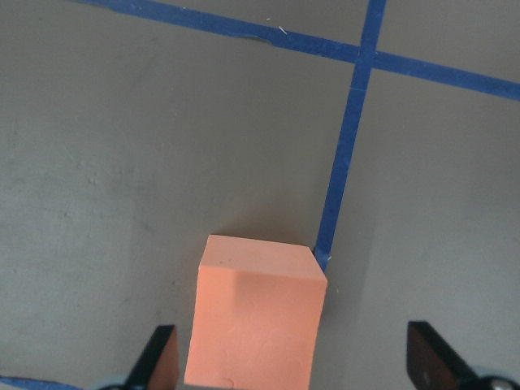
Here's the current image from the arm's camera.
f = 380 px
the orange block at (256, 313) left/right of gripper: left
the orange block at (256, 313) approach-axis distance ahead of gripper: 1.5 centimetres
